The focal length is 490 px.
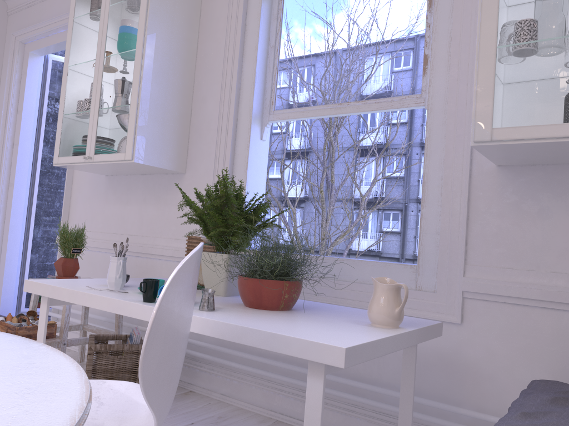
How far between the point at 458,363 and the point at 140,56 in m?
2.24

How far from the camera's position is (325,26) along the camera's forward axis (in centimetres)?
271

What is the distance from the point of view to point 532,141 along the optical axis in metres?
1.56

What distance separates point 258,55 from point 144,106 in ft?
2.33

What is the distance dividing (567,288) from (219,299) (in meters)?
1.28

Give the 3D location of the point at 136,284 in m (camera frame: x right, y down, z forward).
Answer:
(-0.66, 0.32, 2.19)

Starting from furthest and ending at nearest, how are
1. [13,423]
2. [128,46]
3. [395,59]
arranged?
1. [128,46]
2. [395,59]
3. [13,423]

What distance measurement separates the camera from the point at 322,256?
2.45 meters

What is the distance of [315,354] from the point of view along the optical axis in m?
1.22

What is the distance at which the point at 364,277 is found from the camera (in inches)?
90.9

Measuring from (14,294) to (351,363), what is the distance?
414 centimetres

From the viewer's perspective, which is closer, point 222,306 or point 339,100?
point 222,306

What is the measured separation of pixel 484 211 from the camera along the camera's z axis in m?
1.99

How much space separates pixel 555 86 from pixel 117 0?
2.48m

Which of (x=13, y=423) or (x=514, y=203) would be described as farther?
(x=514, y=203)

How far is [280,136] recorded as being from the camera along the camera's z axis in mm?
6851

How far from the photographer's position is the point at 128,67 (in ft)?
9.23

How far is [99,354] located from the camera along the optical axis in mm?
2498

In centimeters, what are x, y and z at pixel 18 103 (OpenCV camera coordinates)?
(-240, -99, 445)

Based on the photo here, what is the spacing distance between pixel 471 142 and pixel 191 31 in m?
2.02

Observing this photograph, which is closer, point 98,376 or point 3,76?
point 98,376

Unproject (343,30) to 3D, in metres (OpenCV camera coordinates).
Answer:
(0.31, -0.98, 2.64)

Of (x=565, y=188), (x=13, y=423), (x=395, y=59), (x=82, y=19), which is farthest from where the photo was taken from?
(x=82, y=19)
